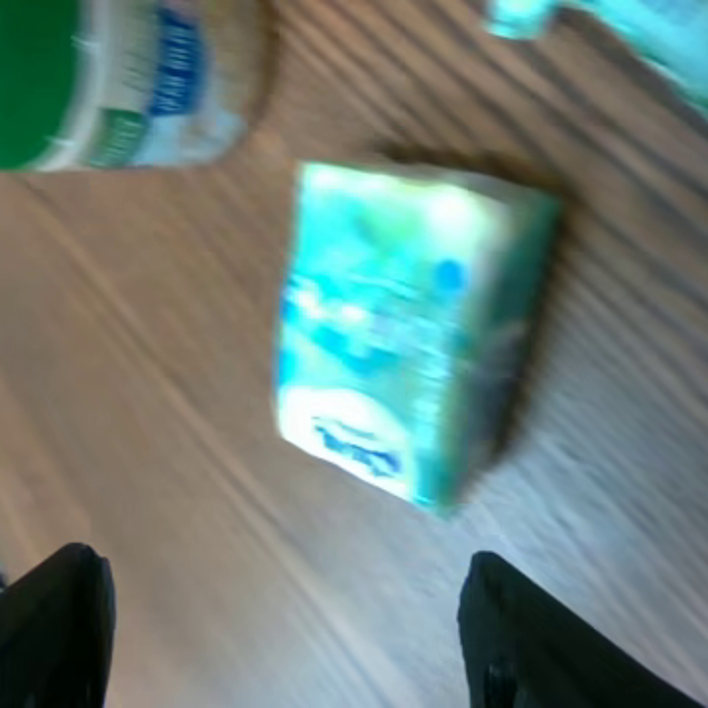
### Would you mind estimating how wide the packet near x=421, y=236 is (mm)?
57 millimeters

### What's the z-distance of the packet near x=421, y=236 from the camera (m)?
0.130 meters

